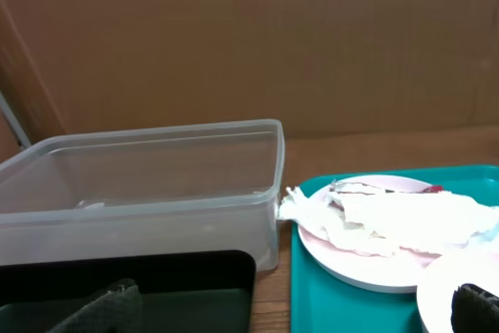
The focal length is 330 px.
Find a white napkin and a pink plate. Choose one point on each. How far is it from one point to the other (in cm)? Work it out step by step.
White napkin: at (439, 224), depth ≈ 31.1 cm
Pink plate: at (388, 275), depth ≈ 29.7 cm
Gap in the image plane ≈ 6.9 cm
Depth gap = 31.1 - 29.7 = 1.4 cm
Distance = √(gap in the image plane² + depth gap²) = √(6.9² + 1.4²) = 7.0 cm
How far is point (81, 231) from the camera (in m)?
0.28
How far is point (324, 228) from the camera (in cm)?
33.5
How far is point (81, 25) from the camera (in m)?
0.54
